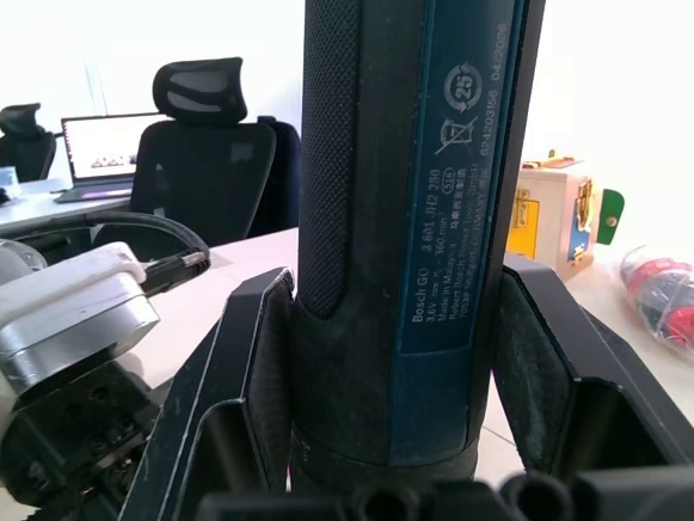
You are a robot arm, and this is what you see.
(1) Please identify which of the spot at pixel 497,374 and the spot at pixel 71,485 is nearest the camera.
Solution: The spot at pixel 497,374
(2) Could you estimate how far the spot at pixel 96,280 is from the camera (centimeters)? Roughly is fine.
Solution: Approx. 12 centimeters
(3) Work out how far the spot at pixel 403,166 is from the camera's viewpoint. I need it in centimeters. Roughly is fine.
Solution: Approx. 7 centimeters
